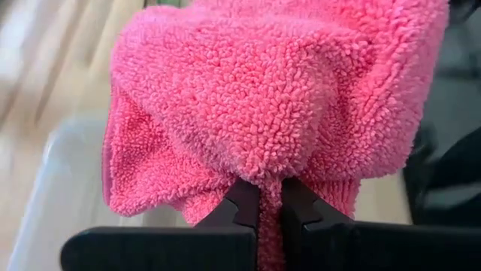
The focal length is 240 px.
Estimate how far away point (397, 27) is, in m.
0.096
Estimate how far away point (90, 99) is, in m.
0.397
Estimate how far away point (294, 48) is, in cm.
9.4
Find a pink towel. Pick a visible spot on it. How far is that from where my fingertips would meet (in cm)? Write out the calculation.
Where the fingertips would meet: at (264, 180), depth ≈ 11.0 cm
Pink towel: at (269, 89), depth ≈ 9.5 cm
Forward = object depth − fingertip depth = 9.5 − 11.0 = -1.5 cm
Right of the fingertips ≈ 0.1 cm
Down from the fingertips ≈ -3.8 cm
Straight-line distance = √(forward² + right² + down²) = √((-1.5)² + 0.1² + (-3.8)²) = 4.1 cm
